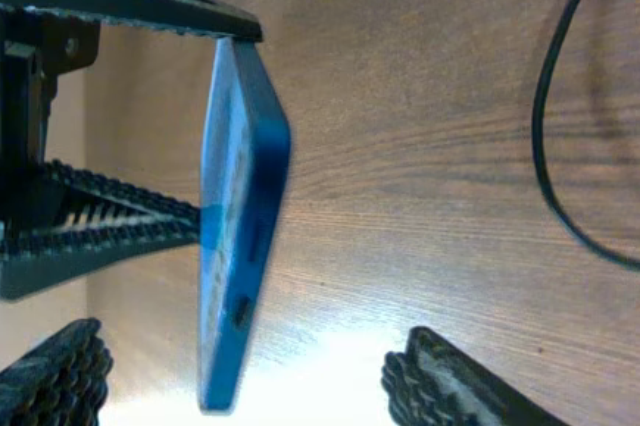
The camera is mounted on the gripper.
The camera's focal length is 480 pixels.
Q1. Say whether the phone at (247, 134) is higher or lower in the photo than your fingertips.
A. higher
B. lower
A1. A

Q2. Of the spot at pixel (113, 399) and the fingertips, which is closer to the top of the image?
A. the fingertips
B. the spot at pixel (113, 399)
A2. A

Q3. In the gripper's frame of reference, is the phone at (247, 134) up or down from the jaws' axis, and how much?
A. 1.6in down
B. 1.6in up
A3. B

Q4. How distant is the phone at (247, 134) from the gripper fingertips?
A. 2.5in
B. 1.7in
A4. B

